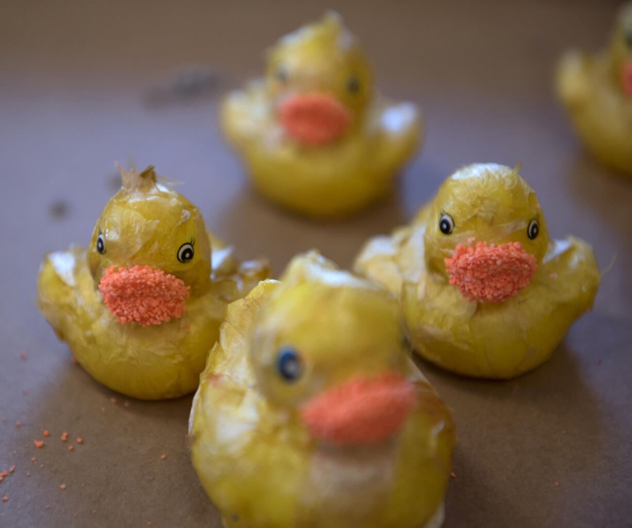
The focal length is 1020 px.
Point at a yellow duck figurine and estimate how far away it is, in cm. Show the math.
Pixel: (483, 276)
Edges: (396, 230), (570, 323)
Size in the image = √((570 - 396)² + (323 - 230)²) = 197 px
Physical size ≈ 5.1 cm
Depth = focal length · physical size / size in the image = 1020 · 5.1 / 197 = 26.4 cm
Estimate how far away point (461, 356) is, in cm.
26.7
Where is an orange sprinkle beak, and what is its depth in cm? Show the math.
Pixel: (360, 410)
Edges: (305, 424), (414, 395)
Size in the image = √((414 - 305)² + (424 - 395)²) = 113 px
Physical size ≈ 2.3 cm
Depth = focal length · physical size / size in the image = 1020 · 2.3 / 113 = 20.8 cm
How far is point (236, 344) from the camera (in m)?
0.240
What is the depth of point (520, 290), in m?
0.262
